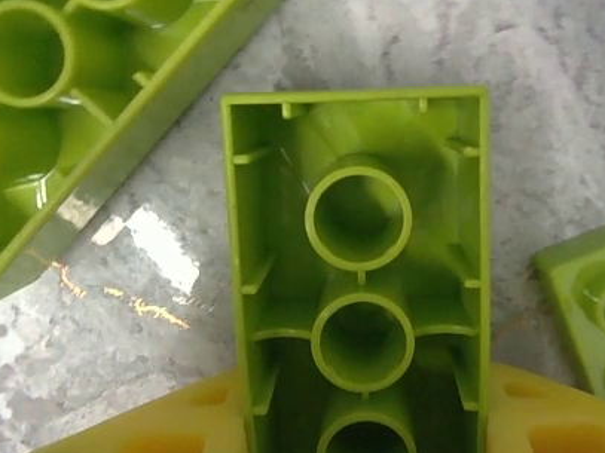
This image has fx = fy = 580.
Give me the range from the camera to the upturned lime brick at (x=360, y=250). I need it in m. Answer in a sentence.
The upturned lime brick at (x=360, y=250) appears at a camera distance of 0.080 meters.
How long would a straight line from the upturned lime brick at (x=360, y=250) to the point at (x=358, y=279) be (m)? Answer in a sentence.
The distance from the upturned lime brick at (x=360, y=250) to the point at (x=358, y=279) is 0.004 meters.
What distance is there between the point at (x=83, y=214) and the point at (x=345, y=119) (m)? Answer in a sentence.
The point at (x=83, y=214) and the point at (x=345, y=119) sit about 0.042 meters from each other.
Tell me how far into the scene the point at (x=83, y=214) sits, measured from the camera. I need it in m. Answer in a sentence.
From the viewpoint of this photo, the point at (x=83, y=214) is 0.091 meters away.
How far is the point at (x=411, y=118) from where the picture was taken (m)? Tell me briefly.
The camera depth at the point at (x=411, y=118) is 0.086 meters.
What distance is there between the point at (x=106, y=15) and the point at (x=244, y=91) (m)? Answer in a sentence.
A string stretched from the point at (x=106, y=15) to the point at (x=244, y=91) would measure 0.023 meters.
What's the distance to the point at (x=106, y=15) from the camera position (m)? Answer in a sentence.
In camera coordinates, the point at (x=106, y=15) has a depth of 0.080 meters.
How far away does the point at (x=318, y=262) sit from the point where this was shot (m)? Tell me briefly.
The point at (x=318, y=262) is at a depth of 0.091 meters.
